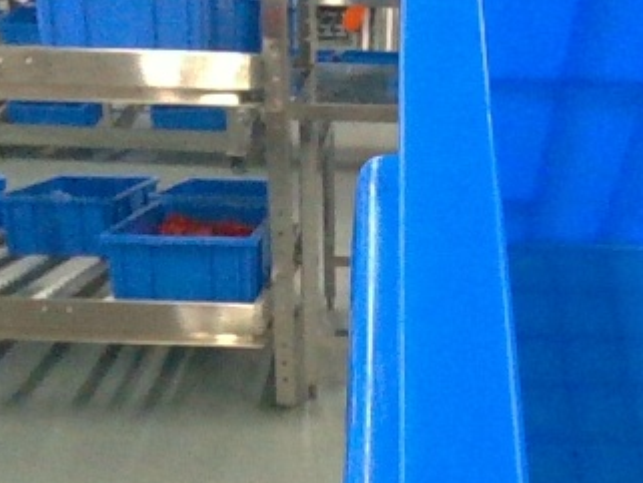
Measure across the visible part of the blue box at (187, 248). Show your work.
Real span ≈ 35.0 cm
Endpoints: (103, 248), (267, 248)
Apparent span = 267 - 103 = 164 px
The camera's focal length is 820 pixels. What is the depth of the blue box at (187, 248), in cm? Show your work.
Distance from the camera = focal length * real span / apparent span = 820 * 35.0 / 164 = 175.0 cm
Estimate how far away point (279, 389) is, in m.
2.029
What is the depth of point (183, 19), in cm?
150.4
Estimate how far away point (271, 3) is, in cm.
157.6
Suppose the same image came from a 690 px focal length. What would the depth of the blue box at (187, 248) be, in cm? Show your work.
Distance from the camera = focal length * real span / apparent span = 690 * 35.0 / 164 = 147.3 cm
